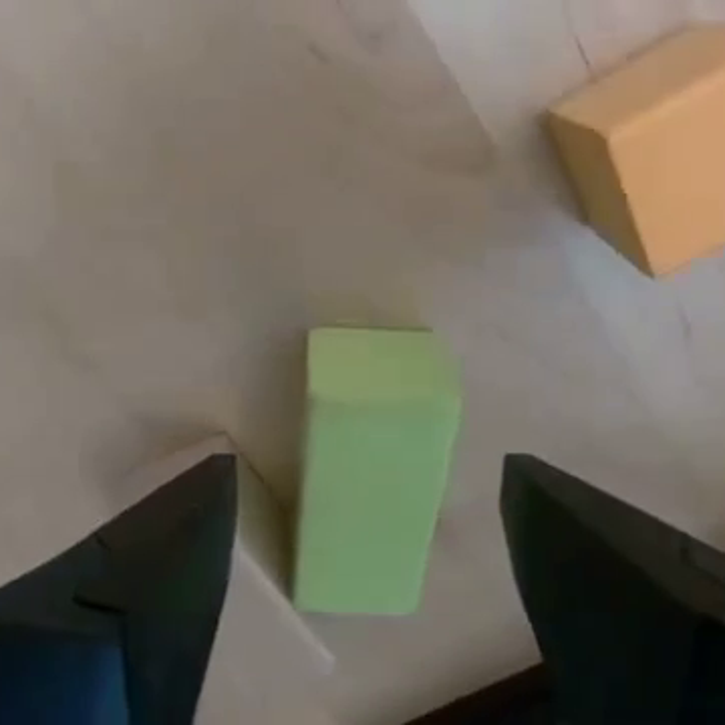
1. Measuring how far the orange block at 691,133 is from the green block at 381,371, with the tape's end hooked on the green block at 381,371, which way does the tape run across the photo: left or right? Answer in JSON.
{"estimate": "right"}
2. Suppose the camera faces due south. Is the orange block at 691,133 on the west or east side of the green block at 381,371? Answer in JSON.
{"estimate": "west"}
